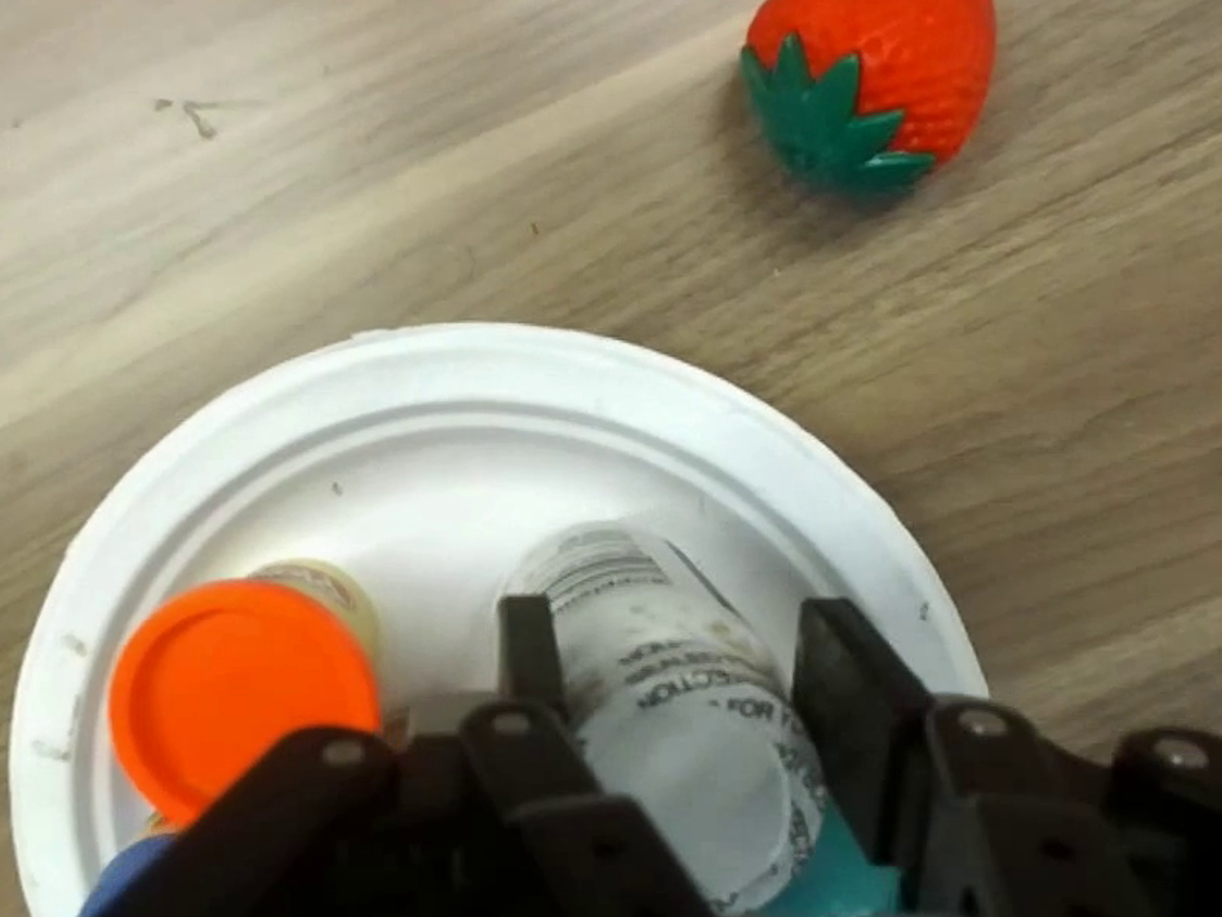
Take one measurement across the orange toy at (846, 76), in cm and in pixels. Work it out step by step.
Physical size ≈ 4.3 cm
Endpoints: (741, 76), (990, 76)
Size in pixels = 990 - 741 = 249 px
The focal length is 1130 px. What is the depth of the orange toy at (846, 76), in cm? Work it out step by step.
Distance = focal length · physical size / size in pixels = 1130 · 4.3 / 249 = 19.5 cm
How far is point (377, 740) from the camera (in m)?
0.121
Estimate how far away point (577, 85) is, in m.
0.239
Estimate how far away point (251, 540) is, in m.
0.256
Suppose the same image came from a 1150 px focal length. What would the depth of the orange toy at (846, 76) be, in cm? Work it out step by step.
Distance = focal length · physical size / size in pixels = 1150 · 4.3 / 249 = 19.9 cm
